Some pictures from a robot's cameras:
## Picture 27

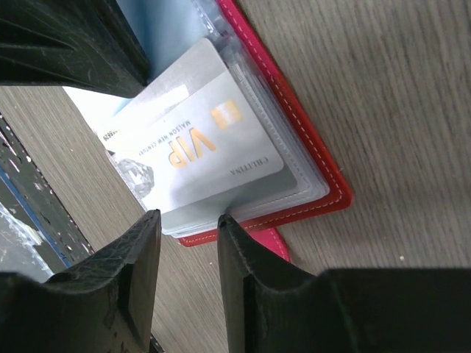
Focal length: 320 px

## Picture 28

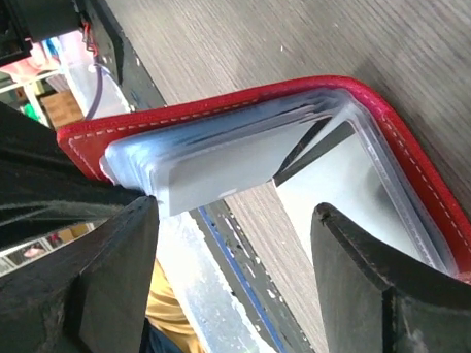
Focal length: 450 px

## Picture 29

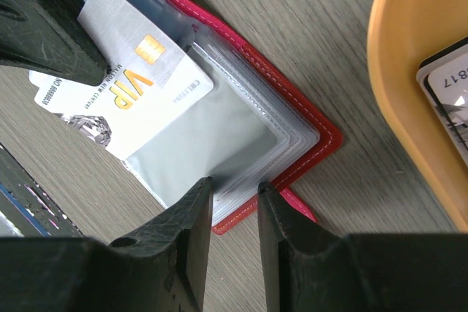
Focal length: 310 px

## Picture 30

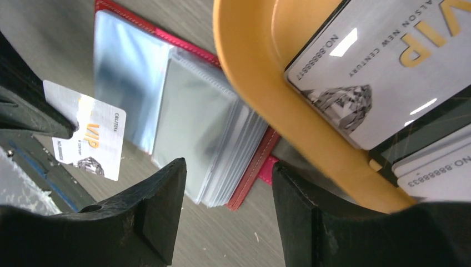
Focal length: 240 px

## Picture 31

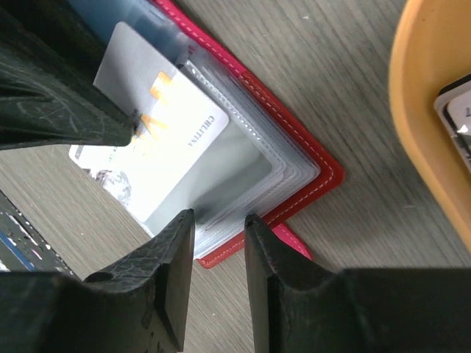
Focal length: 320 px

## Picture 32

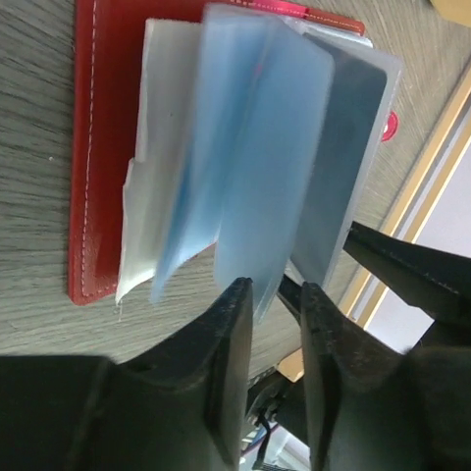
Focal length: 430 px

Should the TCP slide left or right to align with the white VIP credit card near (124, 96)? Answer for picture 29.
left

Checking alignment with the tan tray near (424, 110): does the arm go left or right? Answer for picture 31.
right

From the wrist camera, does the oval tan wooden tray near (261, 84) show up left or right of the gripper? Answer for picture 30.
right

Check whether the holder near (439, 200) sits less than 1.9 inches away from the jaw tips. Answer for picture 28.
no

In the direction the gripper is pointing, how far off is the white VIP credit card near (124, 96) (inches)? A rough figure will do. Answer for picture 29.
approximately 1 inch

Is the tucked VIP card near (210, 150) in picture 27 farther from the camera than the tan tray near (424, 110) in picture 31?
yes

